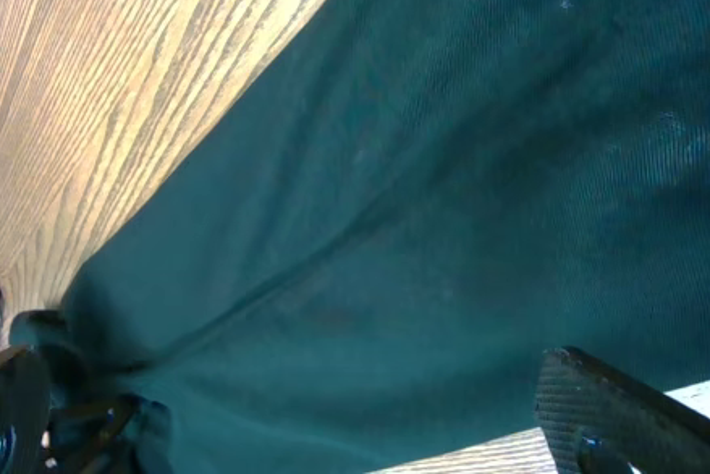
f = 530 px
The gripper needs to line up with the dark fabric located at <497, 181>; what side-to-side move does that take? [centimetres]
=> 7.4 right
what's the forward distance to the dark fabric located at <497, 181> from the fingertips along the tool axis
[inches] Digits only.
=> 4.0
